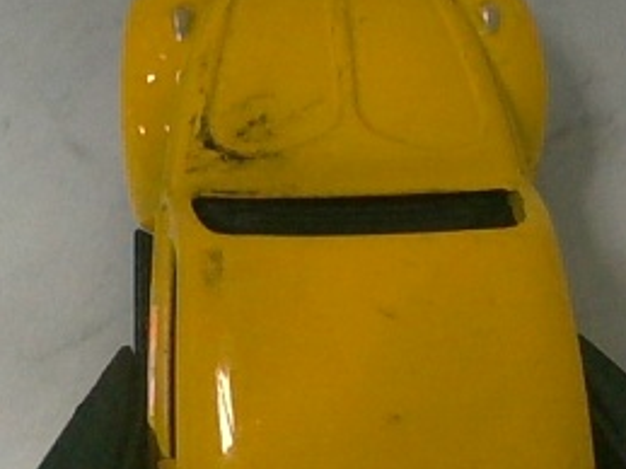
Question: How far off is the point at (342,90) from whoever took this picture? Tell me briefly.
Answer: Somewhere near 0.092 meters.

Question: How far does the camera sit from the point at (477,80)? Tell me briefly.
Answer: About 0.095 meters.

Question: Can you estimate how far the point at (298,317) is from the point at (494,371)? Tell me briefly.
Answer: Straight line: 0.016 meters.

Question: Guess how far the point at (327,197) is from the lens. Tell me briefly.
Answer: Maybe 0.087 meters.

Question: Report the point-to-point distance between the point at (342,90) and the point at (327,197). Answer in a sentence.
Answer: I'd say 0.011 meters.

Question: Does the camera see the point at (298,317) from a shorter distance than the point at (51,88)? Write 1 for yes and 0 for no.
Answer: 1

